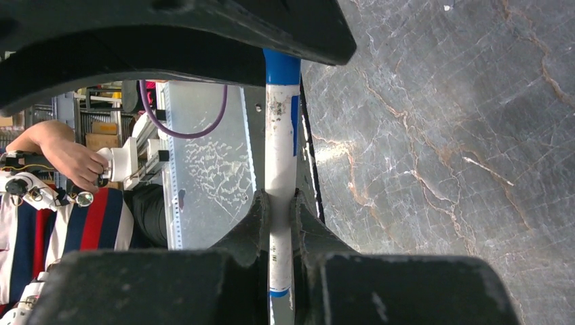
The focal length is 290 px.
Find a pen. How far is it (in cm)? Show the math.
Position in the image: (281, 149)
Edge pixels: (265, 187), (295, 187)
Size in the image = 295 - 265 = 30 px
True size ≈ 1.4 cm
Distance from the camera = focal length · true size / size in the image = 290 · 1.4 / 30 = 13.5 cm
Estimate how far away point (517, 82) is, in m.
0.178
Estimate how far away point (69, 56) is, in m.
0.102
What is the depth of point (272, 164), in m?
0.133
